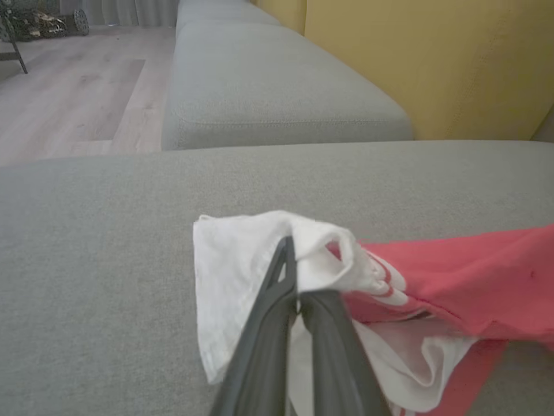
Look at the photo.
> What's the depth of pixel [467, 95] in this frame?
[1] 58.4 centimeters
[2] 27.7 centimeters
[1]
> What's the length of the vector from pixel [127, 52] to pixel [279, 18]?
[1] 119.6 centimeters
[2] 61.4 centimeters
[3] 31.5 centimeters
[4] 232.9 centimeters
[1]
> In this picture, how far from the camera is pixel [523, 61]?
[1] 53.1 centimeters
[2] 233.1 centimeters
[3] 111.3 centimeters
[1]
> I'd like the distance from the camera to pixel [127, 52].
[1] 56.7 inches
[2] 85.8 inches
[2]
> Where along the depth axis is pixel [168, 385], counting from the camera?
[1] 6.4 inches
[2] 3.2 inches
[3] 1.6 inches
[1]
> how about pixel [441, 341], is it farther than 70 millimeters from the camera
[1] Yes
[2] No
[1]
